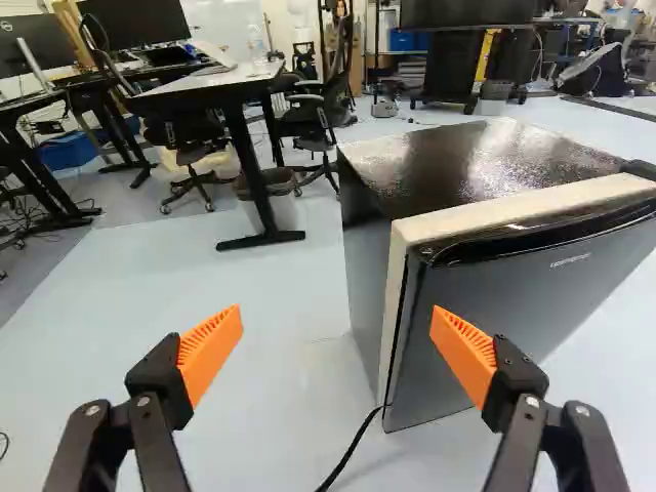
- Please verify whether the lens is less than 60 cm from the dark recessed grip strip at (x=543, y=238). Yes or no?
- Yes
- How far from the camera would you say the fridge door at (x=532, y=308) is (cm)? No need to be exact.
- Somewhere near 42 cm.
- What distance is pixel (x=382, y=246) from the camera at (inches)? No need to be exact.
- Its depth is about 16 in.
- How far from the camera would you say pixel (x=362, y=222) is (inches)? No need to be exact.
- Roughly 19 in from the viewpoint.
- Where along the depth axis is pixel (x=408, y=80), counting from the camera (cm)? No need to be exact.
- Around 412 cm.
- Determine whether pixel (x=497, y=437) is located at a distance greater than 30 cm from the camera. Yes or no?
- Yes
